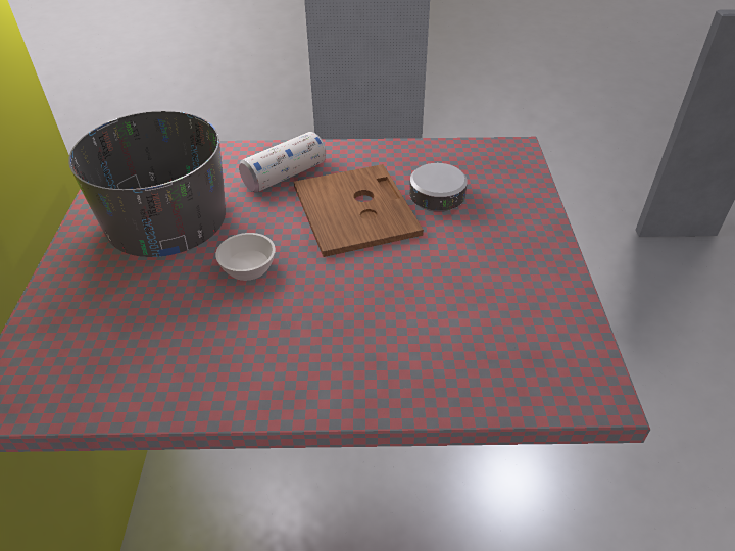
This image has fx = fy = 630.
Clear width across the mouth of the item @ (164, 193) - 0.192m
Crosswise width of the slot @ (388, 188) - 0.018m
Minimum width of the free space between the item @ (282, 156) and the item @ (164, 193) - 0.037m
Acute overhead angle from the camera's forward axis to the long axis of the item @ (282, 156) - 51 deg
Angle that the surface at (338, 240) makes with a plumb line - 90 deg
